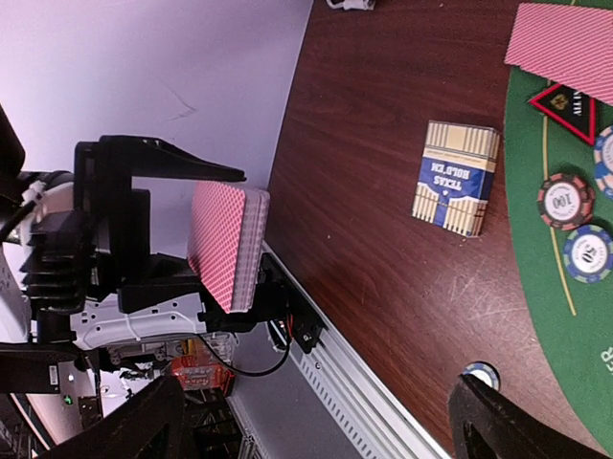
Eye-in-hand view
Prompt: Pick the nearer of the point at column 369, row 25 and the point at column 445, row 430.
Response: point at column 445, row 430

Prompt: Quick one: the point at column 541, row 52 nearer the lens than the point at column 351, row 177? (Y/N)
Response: Y

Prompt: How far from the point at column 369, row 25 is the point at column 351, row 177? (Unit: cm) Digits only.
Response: 20.1

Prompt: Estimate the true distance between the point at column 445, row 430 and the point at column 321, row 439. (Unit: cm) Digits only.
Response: 25.5

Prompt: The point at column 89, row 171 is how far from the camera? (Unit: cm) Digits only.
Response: 15.4

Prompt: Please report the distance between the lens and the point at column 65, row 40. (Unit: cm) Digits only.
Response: 34.5

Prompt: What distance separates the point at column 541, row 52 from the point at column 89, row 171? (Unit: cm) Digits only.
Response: 32.4

